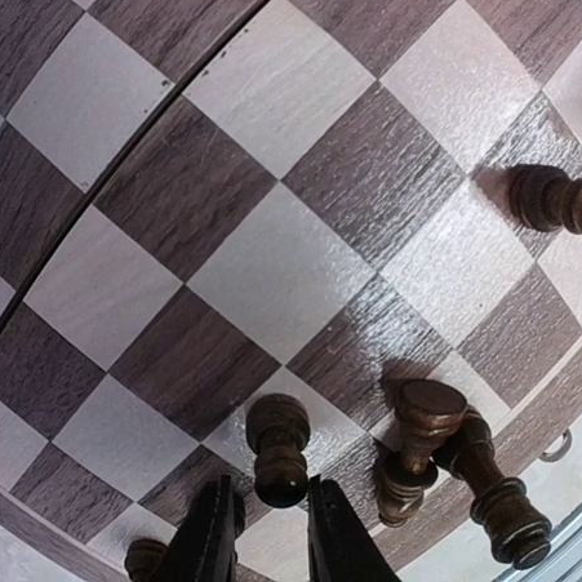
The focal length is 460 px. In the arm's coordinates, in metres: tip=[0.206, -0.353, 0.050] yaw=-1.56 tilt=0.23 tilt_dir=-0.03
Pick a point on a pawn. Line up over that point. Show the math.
Pawn: at (280, 434)
Where the gripper would land: (270, 498)
Error right in the picture ≈ 0.002 m
Error up in the picture ≈ 0.015 m
Picture right, in the arm's axes = (cos(yaw), sin(yaw)) = (cos(-1.56), sin(-1.56)) = (0.011, -1.000)
Picture up, in the arm's axes = (-sin(yaw), cos(yaw)) = (1.000, 0.011)
Move = error right × picture right + error up × picture up = 0.002 × (0.011, -1.000) + 0.015 × (1.000, 0.011) = (0.015, -0.002) m
Target = tip + move = (0.206, -0.353) + (0.015, -0.002) = (0.221, -0.355) m
Length of the move = √(0.015² + (-0.002)²) = 0.015 m
Lined up already (within 0.02 m)? 0.015 < 0.02, so yes
